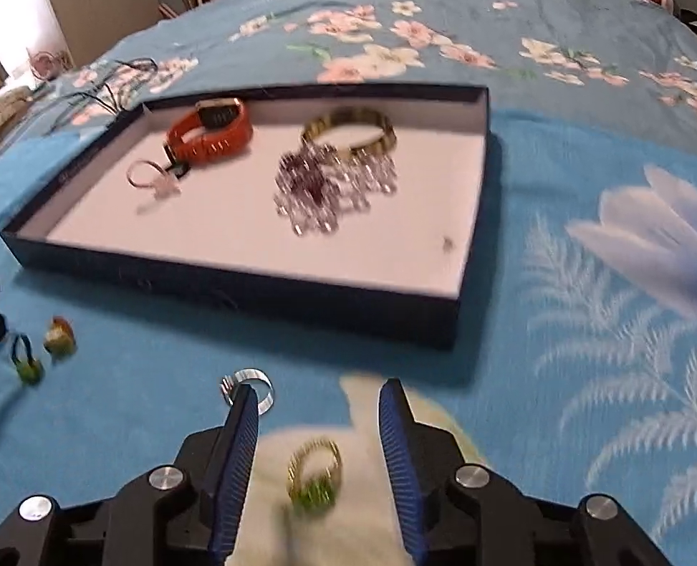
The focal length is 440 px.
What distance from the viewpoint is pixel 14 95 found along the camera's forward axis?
165.5cm

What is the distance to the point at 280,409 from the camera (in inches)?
6.29

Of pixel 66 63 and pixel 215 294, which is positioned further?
pixel 66 63

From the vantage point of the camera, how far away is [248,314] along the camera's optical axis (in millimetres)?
192

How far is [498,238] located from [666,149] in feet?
0.576

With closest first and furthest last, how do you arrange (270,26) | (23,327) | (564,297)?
(564,297) → (23,327) → (270,26)

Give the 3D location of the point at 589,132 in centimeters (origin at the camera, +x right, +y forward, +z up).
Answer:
(16.5, 25.4, 10.1)

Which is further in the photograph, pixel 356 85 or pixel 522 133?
pixel 356 85

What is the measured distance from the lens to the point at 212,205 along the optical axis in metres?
0.257

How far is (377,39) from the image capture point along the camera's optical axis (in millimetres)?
594

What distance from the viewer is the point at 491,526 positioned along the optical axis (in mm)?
64

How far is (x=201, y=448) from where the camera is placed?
8.9 centimetres

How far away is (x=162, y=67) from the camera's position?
0.882 meters

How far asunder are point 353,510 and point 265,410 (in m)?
0.052

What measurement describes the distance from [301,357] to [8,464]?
0.153m

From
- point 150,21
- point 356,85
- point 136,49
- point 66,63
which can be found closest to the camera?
point 356,85

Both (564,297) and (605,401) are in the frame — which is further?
(564,297)

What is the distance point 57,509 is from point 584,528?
96 millimetres

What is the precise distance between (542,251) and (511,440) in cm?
9.7

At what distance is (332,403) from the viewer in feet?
0.522

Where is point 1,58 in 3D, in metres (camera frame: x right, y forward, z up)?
(-1.963, 1.694, 1.322)

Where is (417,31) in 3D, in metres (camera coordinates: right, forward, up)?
(0.130, 0.684, 0.445)

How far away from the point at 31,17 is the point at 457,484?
113.44 inches
